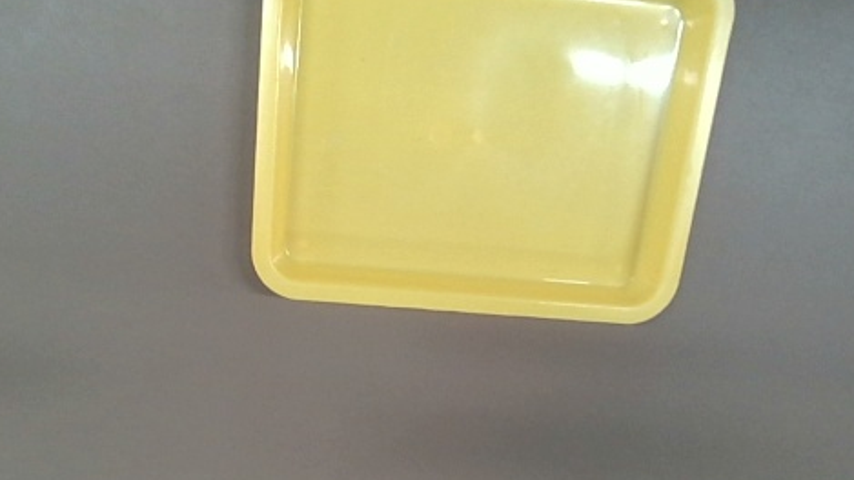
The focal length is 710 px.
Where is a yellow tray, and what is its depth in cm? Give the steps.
Location: (487, 302)
Edges: (257, 105), (704, 149)
Size in the image = √((704 − 257)² + (149 − 105)²) = 449 px
Actual size ≈ 33.4 cm
Distance = focal length × actual size / size in the image = 710 × 33.4 / 449 = 52.8 cm
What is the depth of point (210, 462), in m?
0.607
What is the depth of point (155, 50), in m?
0.518
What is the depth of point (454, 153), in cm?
54.4
